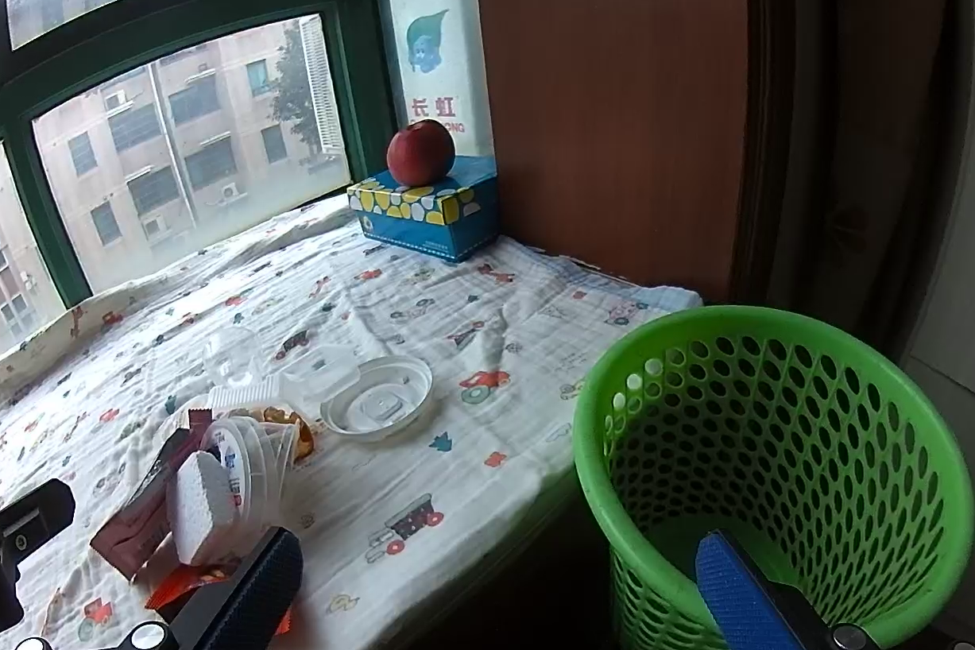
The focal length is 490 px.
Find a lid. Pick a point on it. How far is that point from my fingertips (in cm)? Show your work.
Where the fingertips would meet: at (503, 529), depth ~ 12.9 cm
Lid: at (386, 395), depth ~ 39.9 cm
Ahead = object depth - fingertip depth = 39.9 - 12.9 = 27.0 cm
Right of the fingertips ~ -9.4 cm
Down from the fingertips ~ -3.5 cm
Total distance = sqrt(ahead**2 + right**2 + down**2) = sqrt(27.0**2 + (-9.4)**2 + (-3.5)**2) = 28.8 cm
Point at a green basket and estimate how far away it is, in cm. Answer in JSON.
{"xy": [762, 423], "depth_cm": 38.6}
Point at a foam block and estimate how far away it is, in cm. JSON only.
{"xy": [201, 513], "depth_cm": 25.5}
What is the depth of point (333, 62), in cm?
73.8
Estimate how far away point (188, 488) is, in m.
0.267
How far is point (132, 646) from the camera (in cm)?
5.7
